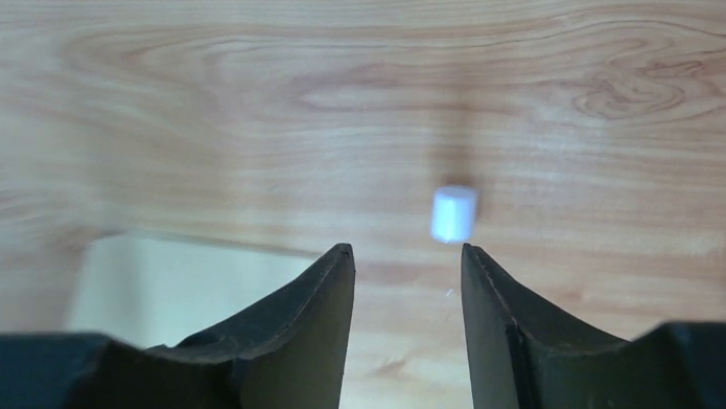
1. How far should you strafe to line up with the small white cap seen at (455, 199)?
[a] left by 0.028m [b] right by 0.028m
[b]
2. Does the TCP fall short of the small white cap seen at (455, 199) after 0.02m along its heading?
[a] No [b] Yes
[b]
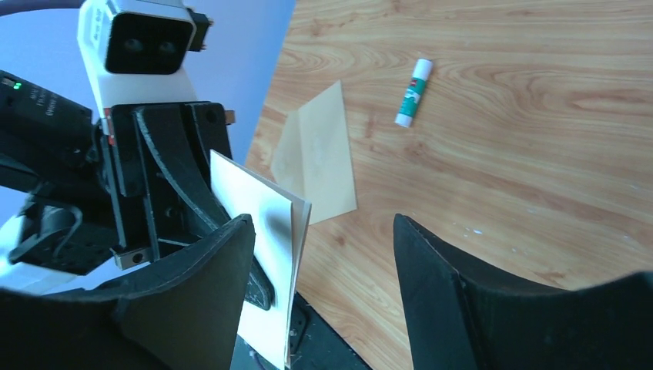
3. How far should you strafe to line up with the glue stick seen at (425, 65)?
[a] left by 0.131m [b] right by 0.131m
[b]
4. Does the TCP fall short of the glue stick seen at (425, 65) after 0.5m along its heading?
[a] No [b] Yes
[a]
